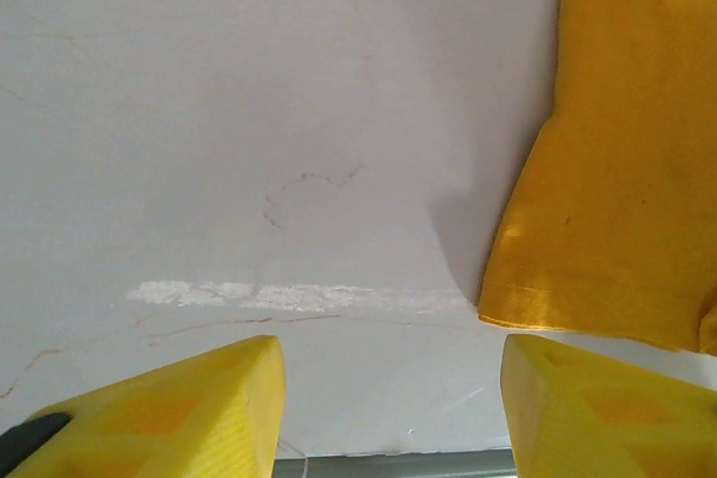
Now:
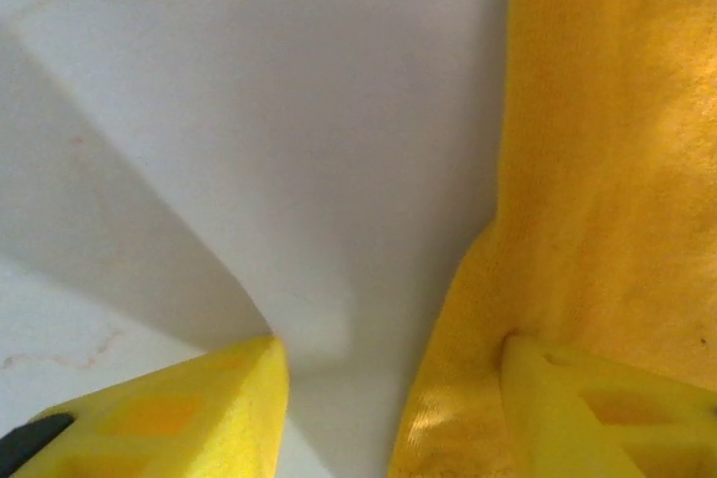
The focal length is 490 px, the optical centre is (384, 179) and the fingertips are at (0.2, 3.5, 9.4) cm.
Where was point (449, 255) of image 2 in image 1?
[526, 137]
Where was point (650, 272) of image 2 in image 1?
[618, 156]
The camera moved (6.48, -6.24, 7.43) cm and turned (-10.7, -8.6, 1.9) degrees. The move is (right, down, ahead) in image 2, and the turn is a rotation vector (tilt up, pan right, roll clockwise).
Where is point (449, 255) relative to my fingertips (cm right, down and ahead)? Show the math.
In image 1: (526, 137)
Lens distortion: small
Corrected for the turn = (526, 137) rotated by (10.7, 8.6, -1.9) degrees = (614, 30)
Shift in y = 30 - 255 = -225 px
Pixels from centre = 30 - 179 = -149 px
Depth = (focal length * move down - pixels from centre * move ahead) / shift = (490 * (-6.24) - (-149) * 7.43) / (-225) = (-3057.6 - (-1107.07)) / (-225) = -1950.53 / (-225) = 8.7 cm
Right of the camera = (x - centre x) * depth / focal length = (449 - 384) * 8.7 / 490 = 1.2 cm
Down from the camera = (y - centre y) * depth / focal length = (255 - 179) * 8.7 / 490 = 1.3 cm
From the fingertips = (right, down, depth) - fingertips = (1.2, 1.3, 8.7) - (0.2, 3.5, 9.4) = (1.0, -2.2, -0.7) cm
Between the fingers? no
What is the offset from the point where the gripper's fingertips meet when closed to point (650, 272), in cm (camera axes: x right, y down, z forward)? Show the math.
In image 1: (618, 156)
Lens distortion: small
Corrected for the turn = (618, 156) rotated by (10.7, 8.6, -1.9) degrees = (723, 46)
Shift in y = 46 - 272 = -226 px
Pixels from centre = 46 - 179 = -133 px
Depth = (focal length * move down - pixels from centre * move ahead) / shift = (490 * (-6.24) - (-133) * 7.43) / (-226) = (-3057.6 - (-988.19)) / (-226) = -2069.41 / (-226) = 9.2 cm
Right of the camera = (x - centre x) * depth / focal length = (650 - 384) * 9.2 / 490 = 5.0 cm
Down from the camera = (y - centre y) * depth / focal length = (272 - 179) * 9.2 / 490 = 1.7 cm
From the fingertips = (right, down, depth) - fingertips = (5.0, 1.7, 9.2) - (0.2, 3.5, 9.4) = (4.8, -1.8, -0.2) cm
Between the fingers? maybe
